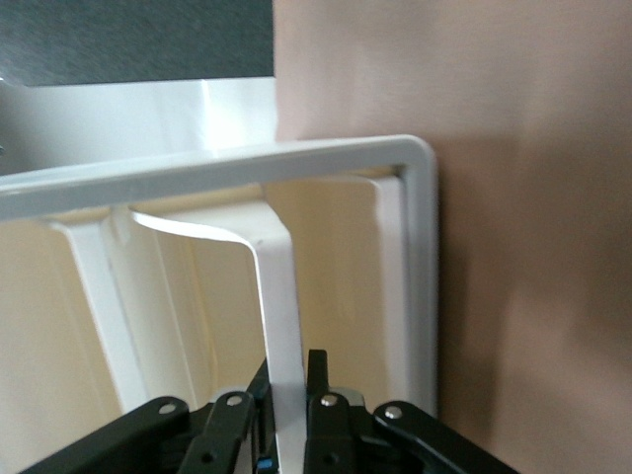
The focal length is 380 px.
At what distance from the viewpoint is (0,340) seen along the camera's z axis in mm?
219

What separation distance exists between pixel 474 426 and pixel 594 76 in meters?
0.163

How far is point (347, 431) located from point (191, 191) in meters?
0.104

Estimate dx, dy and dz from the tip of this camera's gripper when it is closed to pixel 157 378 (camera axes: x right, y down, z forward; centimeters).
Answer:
(-7.2, 0.8, 2.9)

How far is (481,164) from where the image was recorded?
16.2 centimetres

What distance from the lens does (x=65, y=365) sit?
0.236 m

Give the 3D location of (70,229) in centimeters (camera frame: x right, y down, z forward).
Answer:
(-9.8, -0.5, 15.0)

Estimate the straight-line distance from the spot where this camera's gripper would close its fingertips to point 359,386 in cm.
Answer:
8.5

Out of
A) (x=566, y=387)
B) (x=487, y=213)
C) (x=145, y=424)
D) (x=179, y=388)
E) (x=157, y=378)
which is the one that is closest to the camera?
(x=145, y=424)

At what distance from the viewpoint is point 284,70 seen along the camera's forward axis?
20.35 inches

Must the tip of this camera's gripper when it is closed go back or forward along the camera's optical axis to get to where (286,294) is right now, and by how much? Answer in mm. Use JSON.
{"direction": "back", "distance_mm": 36}

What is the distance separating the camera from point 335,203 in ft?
0.725

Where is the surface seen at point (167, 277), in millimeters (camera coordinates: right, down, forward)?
(-80, 19, 202)

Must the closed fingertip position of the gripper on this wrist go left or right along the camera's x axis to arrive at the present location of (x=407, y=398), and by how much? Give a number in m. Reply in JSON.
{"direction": "right", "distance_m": 0.059}

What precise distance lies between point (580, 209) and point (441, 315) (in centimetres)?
10.4

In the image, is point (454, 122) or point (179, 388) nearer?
point (454, 122)

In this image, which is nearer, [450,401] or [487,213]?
[487,213]

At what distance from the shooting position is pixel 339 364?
0.823 ft

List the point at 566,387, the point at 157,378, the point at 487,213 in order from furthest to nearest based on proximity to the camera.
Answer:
the point at 157,378 > the point at 487,213 > the point at 566,387

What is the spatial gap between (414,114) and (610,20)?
0.109 meters

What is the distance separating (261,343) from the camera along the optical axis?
25.4cm

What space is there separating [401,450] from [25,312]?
225mm

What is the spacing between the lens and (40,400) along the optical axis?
0.779 feet

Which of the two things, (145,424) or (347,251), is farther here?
(347,251)

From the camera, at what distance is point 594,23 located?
107mm

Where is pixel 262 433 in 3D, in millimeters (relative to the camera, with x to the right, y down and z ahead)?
(-19, 63, 124)

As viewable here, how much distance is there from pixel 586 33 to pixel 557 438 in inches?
5.39
